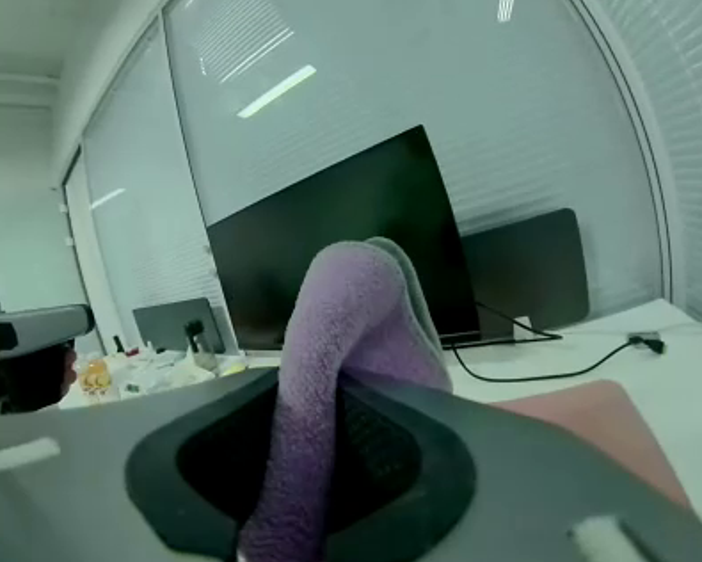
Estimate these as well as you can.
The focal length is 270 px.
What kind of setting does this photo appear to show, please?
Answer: An office with white desks
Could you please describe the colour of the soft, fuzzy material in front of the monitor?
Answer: Purple
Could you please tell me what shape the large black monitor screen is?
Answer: Rectangular
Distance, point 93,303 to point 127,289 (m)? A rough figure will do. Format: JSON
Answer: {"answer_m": 1.1}
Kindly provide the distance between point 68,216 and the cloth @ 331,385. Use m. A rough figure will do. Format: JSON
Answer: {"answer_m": 3.3}
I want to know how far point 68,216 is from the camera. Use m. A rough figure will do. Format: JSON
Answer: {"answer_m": 1.8}
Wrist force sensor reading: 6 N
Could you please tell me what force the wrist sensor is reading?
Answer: The wrist force sensor is reading 6 N.
